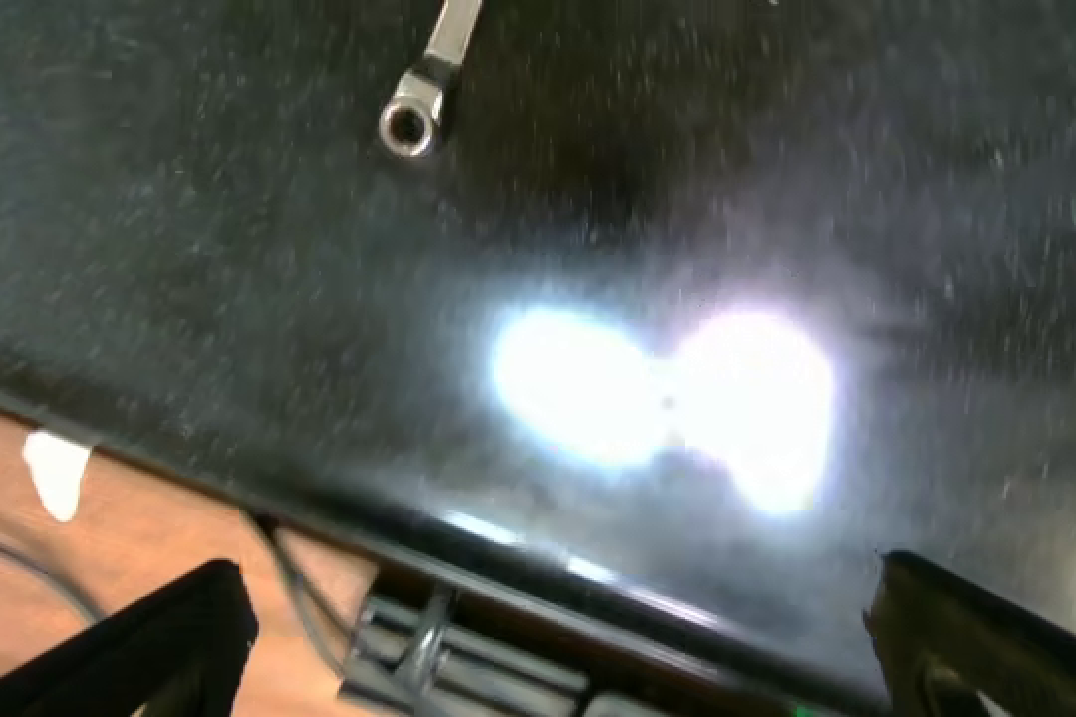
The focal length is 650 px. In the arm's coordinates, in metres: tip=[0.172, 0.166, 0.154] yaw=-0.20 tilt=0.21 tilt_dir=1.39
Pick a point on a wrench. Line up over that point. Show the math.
Wrench: at (409, 128)
Going straight down, the gripper lands at: (573, 360)
Error right in the picture ≈ -0.055 m
Error up in the picture ≈ 0.081 m
Picture right, in the arm's axes = (cos(yaw), sin(yaw)) = (cos(-0.20), sin(-0.20)) = (0.980, -0.199)
Picture up, in the arm's axes = (-sin(yaw), cos(yaw)) = (0.199, 0.980)
Move = error right * picture right + error up * picture up = -0.055 * (0.980, -0.199) + 0.081 * (0.199, 0.980) = (-0.038, 0.090) m
Target = tip + move = (0.172, 0.166) + (-0.038, 0.090) = (0.134, 0.256) m
Length of the move = sqrt((-0.038)^2 + 0.090^2) = 0.098 m
Lined up before the move (within 0.02 m)? 0.098 >= 0.02, so no
